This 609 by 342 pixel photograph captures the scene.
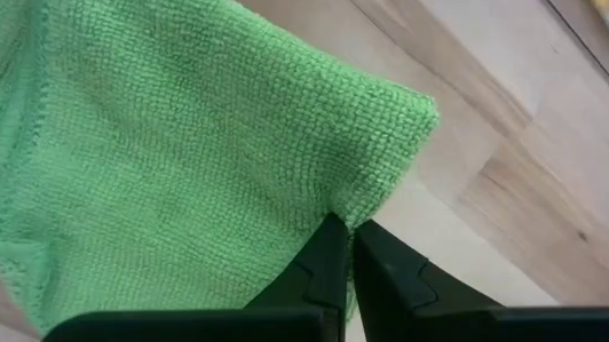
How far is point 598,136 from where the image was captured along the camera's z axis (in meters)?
0.168

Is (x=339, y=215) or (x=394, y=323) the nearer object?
(x=394, y=323)

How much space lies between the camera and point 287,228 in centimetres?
13.0

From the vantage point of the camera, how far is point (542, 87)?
0.526 feet

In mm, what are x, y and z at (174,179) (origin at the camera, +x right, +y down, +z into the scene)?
(-46, 3, 133)

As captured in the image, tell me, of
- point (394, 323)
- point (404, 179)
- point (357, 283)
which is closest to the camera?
point (394, 323)

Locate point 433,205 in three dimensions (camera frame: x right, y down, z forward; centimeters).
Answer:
(5.7, 1.5, 16.3)

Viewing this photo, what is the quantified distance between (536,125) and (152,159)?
0.529 ft

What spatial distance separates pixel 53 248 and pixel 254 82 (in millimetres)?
97

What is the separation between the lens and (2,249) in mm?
131

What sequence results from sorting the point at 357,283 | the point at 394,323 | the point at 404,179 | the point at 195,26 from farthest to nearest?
the point at 404,179 > the point at 195,26 > the point at 357,283 > the point at 394,323

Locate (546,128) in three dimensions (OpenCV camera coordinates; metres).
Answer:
(0.110, -0.019, 0.164)

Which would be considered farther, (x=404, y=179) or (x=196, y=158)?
(x=404, y=179)

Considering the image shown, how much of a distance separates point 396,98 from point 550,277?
0.141m

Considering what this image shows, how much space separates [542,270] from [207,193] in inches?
6.33

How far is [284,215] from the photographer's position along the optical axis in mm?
129

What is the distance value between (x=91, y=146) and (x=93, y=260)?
4.1cm

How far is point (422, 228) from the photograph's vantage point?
0.164 meters

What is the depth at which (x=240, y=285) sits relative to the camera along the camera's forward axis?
0.443 feet

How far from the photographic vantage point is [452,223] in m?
0.165

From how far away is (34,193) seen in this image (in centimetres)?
13.0

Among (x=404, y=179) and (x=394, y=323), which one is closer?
(x=394, y=323)

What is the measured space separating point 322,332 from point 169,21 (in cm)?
10.9
